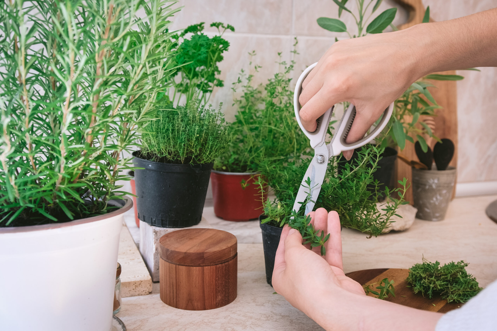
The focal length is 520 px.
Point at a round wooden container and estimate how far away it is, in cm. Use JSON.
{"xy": [198, 268], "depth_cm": 65.6}
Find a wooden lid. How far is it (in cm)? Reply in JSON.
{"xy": [197, 246], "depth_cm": 66.9}
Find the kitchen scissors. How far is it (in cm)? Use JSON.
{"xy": [329, 148], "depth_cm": 64.1}
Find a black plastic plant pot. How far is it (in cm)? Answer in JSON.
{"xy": [170, 192], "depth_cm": 77.2}
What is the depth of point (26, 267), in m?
0.456
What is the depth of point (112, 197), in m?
0.517
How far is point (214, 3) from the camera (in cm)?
104.6
